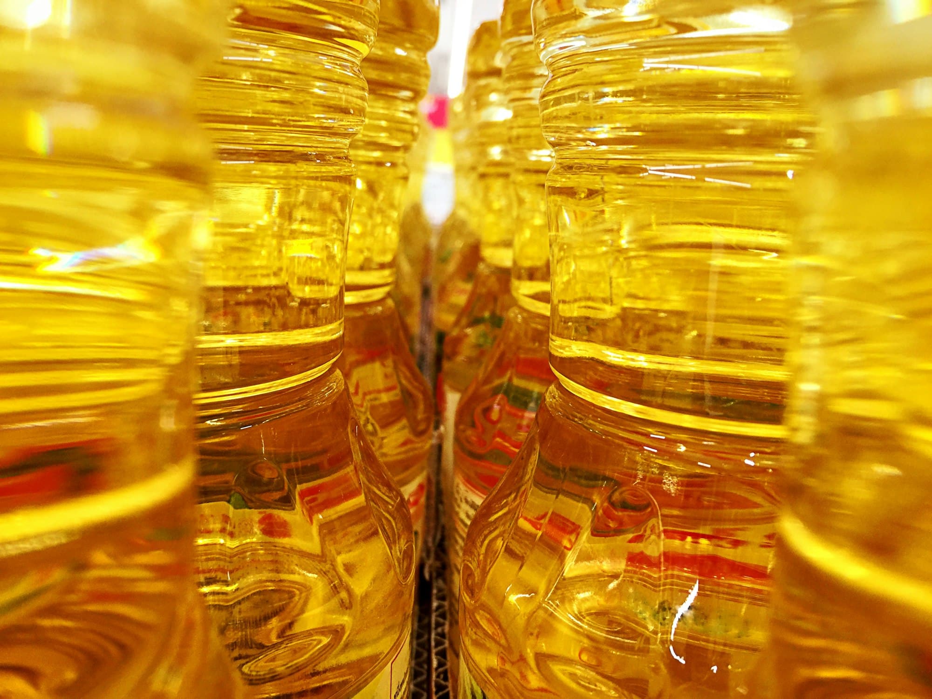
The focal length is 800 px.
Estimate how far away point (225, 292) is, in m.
0.174
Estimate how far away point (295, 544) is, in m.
0.181
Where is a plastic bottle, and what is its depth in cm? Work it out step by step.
Position in the image: (490, 230)
Endpoints: (449, 528), (497, 25)
Apparent span = sqrt((497 - 449)^2 + (528 - 25)^2) = 505 px
True span ≈ 21.0 cm
Depth = focal length * true span / apparent span = 800 * 21.0 / 505 = 33.3 cm
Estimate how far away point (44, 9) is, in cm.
11.9
